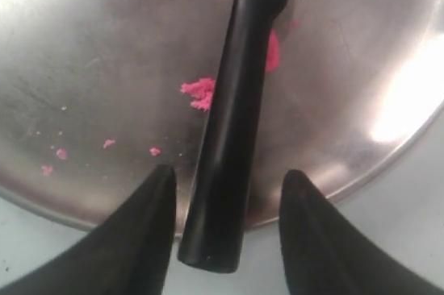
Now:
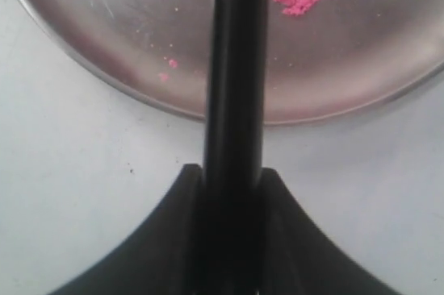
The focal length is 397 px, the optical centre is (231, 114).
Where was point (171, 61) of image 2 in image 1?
[59, 151]
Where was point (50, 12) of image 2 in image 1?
out of view
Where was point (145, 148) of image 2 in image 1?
[24, 246]
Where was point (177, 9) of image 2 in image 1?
[71, 94]
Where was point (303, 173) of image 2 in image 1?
[201, 283]
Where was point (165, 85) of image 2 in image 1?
[48, 180]
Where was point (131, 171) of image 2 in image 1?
[7, 269]
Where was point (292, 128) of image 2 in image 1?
hidden
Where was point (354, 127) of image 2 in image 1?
[262, 236]
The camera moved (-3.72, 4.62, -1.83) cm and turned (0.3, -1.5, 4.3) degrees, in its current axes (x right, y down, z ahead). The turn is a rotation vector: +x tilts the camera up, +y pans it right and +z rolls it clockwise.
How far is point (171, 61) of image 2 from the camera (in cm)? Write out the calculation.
In image 1: (59, 151)
Lens distortion: small
Corrected for the turn = (59, 151) rotated by (-0.3, 1.5, -4.3) degrees = (74, 165)
Parallax in y = 165 − 61 = 104 px
Pixels from centre = 165 − 114 = 51 px
Depth = (focal length × move down − pixels from centre × move ahead) / parallax = (397 × 4.62 − 51 × (-1.83)) / 104 = (1834.14 − (-93.33)) / 104 = 1927.47 / 104 = 18.5 cm
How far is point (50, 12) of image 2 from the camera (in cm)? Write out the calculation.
In image 1: out of view, so can't triangulate
Depth ≈ 17.4 cm
